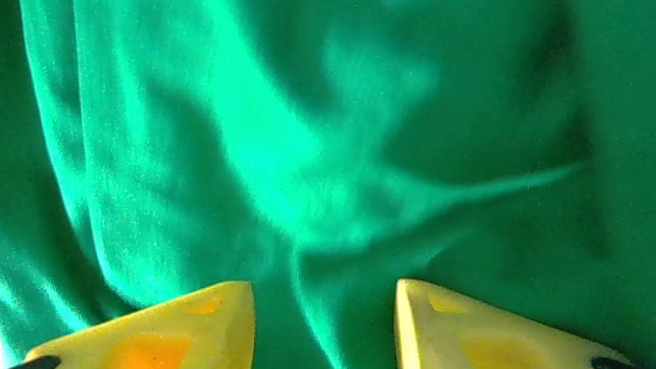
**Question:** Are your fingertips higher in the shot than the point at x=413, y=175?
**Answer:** no

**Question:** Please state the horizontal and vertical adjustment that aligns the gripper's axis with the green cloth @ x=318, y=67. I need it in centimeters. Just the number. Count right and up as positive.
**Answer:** [-0.1, 4.4]

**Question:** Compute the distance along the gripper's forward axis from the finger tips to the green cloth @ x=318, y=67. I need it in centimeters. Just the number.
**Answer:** 1.2

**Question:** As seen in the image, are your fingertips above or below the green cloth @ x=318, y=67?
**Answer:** below

